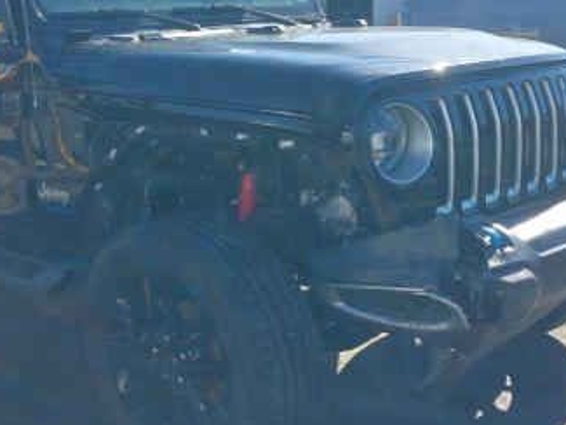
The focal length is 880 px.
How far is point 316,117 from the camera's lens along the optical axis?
261 cm

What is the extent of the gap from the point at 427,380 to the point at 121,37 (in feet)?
5.71

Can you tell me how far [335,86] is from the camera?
8.56 feet

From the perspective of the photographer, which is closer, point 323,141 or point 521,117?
point 323,141

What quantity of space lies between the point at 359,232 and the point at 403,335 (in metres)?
0.33

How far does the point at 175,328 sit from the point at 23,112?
1189 mm

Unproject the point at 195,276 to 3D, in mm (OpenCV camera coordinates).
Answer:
(-270, 197, 2706)

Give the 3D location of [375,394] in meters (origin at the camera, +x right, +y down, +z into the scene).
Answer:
(0.38, 0.75, 3.71)

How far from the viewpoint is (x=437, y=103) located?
2841 mm

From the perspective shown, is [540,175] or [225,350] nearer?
[225,350]

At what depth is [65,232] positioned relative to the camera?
139 inches

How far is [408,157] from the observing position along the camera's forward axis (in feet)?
9.13

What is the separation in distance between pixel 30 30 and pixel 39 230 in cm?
84

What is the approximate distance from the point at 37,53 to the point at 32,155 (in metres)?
0.43

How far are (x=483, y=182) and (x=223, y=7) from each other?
1.61 meters

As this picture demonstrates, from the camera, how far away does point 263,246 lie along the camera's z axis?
280cm

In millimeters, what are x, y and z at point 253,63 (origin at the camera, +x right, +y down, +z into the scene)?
(-97, -483, 2837)

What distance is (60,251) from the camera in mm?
3576

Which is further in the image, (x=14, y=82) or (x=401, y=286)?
(x=14, y=82)

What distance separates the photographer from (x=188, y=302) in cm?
290

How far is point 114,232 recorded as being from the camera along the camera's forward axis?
335 cm
